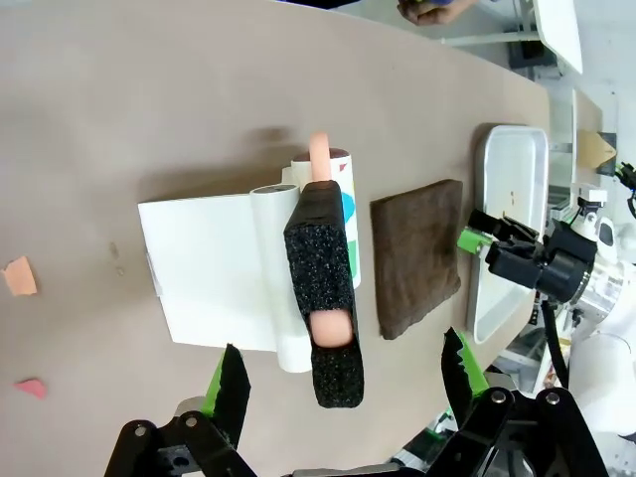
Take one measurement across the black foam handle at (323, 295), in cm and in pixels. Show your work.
Real size: about 2.0 cm
Edge pixels: (296, 299), (353, 292)
Size in the image = sqrt((353 - 296)^2 + (299 - 292)^2) = 57 px
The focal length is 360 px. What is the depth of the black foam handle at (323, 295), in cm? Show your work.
Distance = focal length * real size / size in the image = 360 * 2.0 / 57 = 12.6 cm
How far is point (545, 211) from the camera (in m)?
0.724
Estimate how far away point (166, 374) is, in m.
0.243
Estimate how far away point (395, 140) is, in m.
0.352
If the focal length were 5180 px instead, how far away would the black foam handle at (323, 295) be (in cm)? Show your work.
Distance = focal length * real size / size in the image = 5180 * 2.0 / 57 = 181.8 cm
